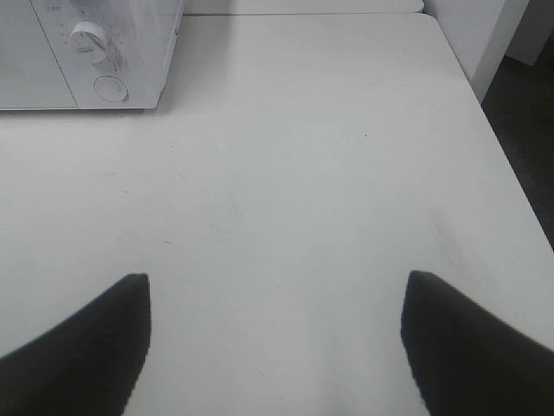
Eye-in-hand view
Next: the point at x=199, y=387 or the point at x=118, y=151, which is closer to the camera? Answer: The point at x=199, y=387.
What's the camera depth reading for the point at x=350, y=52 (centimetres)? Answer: 61.8cm.
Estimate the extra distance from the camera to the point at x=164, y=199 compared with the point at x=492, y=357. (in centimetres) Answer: 36.8cm.
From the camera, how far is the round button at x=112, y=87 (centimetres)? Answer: 49.1cm.
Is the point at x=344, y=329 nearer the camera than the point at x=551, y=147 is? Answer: Yes.
